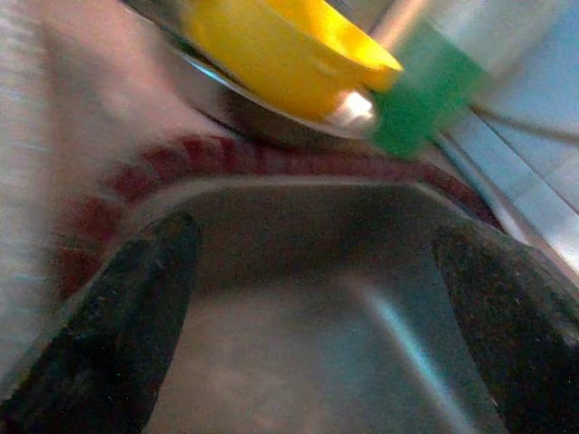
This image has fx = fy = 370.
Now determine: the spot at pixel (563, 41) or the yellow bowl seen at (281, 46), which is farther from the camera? spot at pixel (563, 41)
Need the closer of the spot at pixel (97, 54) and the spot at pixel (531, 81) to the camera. spot at pixel (97, 54)
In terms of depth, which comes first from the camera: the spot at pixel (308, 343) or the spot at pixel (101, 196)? spot at pixel (101, 196)
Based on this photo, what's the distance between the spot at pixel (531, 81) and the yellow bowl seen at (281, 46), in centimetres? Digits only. 31.2
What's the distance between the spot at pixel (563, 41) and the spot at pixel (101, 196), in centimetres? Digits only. 41.2
